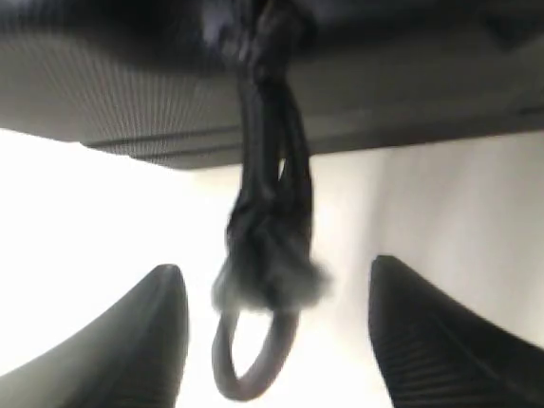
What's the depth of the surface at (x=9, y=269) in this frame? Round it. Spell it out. Thirty-four centimetres.
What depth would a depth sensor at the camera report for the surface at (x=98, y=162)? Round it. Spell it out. Thirty-three centimetres.
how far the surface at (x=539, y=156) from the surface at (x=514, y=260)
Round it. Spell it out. Six centimetres.
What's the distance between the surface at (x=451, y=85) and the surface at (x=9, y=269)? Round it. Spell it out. Thirty-two centimetres.
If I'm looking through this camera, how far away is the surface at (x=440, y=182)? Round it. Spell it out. Twenty-six centimetres.
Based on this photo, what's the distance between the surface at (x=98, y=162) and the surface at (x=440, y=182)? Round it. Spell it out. Twenty-three centimetres.
